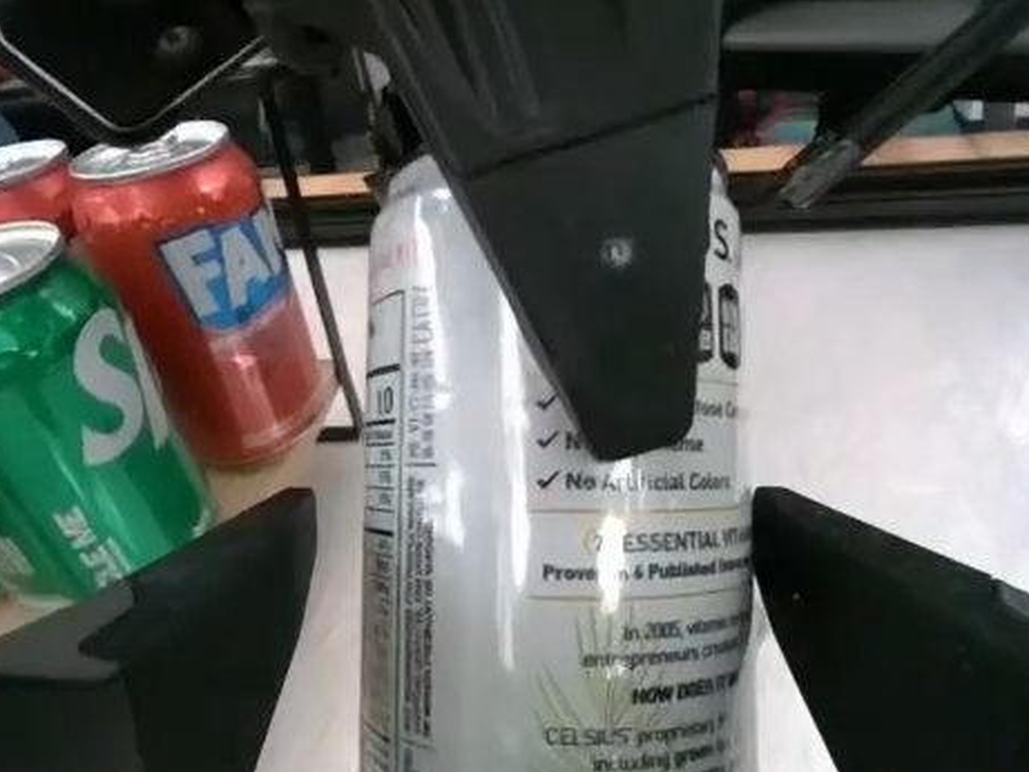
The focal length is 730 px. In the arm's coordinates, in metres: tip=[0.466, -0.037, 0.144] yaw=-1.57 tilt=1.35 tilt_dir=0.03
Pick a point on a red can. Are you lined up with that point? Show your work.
Red can: at (3, 184)
Spot straight below the gripper: (526, 516)
Gap right in the picture ≈ -0.166 m
Gap up in the picture ≈ 0.162 m
Picture right, in the arm's axes = (cos(yaw), sin(yaw)) = (cos(-1.57), sin(-1.57)) = (0.001, -1.000)
Picture up, in the arm's axes = (-sin(yaw), cos(yaw)) = (1.000, 0.001)
Move = gap right * picture right + gap up * picture up = -0.166 * (0.001, -1.000) + 0.162 * (1.000, 0.001) = (0.162, 0.166) m
New position = tip + move = (0.466, -0.037) + (0.162, 0.166) = (0.628, 0.129) m
Distance to move = sqrt(0.162^2 + 0.166^2) = 0.232 m
Lined up (within 0.02 m)? 0.232 >= 0.02, so no
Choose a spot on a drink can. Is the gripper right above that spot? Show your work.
Drink can: at (559, 561)
Spot straight below the gripper: (526, 516)
Gap right in the picture ≈ 0.003 m
Gap up in the picture ≈ -0.020 m
Picture right, in the arm's axes = (cos(yaw), sin(yaw)) = (cos(-1.57), sin(-1.57)) = (0.001, -1.000)
Picture up, in the arm's axes = (-sin(yaw), cos(yaw)) = (1.000, 0.001)
Move = gap right * picture right + gap up * picture up = 0.003 * (0.001, -1.000) + (-0.020) * (1.000, 0.001) = (-0.020, -0.003) m
New position = tip + move = (0.466, -0.037) + (-0.020, -0.003) = (0.446, -0.040) m
Distance to move = sqrt((-0.020)^2 + (-0.003)^2) = 0.02022 m
Lined up (within 0.02 m)? 0.02022 >= 0.02, so no
